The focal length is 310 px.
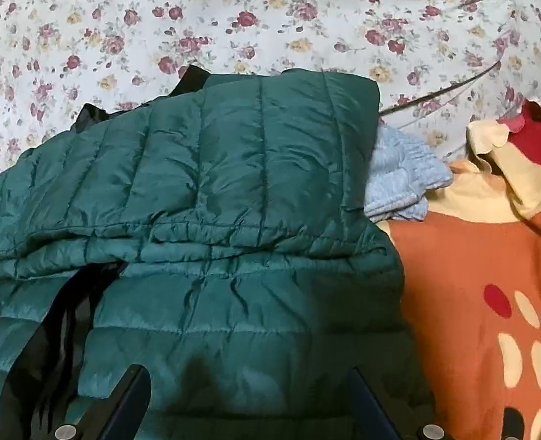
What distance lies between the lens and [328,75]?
246 mm

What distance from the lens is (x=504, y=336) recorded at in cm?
15.9

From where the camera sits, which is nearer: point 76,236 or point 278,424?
point 278,424

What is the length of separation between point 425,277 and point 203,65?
333mm

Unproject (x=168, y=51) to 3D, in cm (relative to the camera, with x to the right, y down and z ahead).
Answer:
(-12.1, -22.5, 33.7)

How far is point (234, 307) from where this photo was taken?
0.549ft

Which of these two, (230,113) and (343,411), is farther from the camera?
(230,113)

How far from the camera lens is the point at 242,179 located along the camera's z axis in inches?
7.61

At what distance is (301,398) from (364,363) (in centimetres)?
3.6

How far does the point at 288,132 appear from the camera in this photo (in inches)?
8.33

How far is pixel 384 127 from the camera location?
29.6cm

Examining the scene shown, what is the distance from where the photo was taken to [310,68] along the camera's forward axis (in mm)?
331

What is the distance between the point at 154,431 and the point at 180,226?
0.391ft

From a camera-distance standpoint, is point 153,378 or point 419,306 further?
point 419,306

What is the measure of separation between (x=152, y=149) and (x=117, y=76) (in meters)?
0.226

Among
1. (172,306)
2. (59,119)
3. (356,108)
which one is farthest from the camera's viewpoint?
(59,119)

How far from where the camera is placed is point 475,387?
5.19 inches

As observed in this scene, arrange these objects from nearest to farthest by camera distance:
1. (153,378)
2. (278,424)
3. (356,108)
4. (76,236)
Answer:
(278,424) → (153,378) → (76,236) → (356,108)

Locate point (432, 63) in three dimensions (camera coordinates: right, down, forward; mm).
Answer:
(200, -207, 309)

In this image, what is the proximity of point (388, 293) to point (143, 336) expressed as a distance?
0.147 metres

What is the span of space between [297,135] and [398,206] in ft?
0.343

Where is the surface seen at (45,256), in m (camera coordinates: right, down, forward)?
(-0.183, 0.020, 0.201)

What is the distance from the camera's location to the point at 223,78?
31.2 cm
